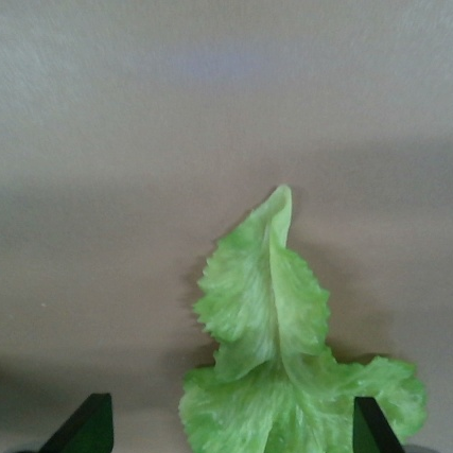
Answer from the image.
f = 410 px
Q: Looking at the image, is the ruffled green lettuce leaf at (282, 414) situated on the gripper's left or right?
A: Right.
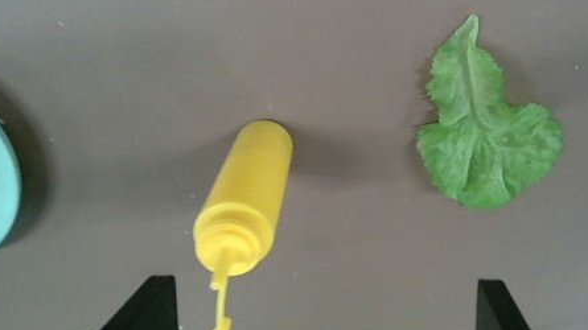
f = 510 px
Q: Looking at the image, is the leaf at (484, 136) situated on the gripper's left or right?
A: Right.
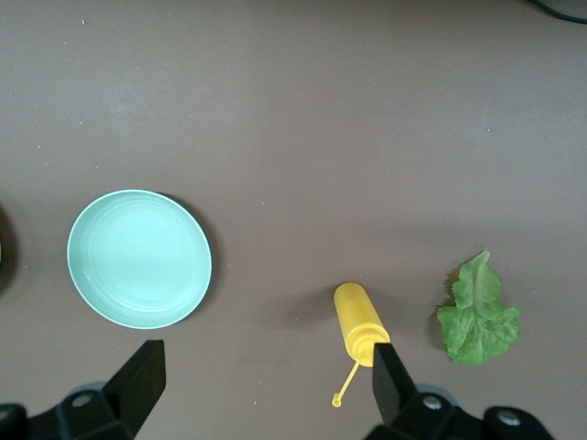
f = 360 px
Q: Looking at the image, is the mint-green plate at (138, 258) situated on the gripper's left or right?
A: Left.
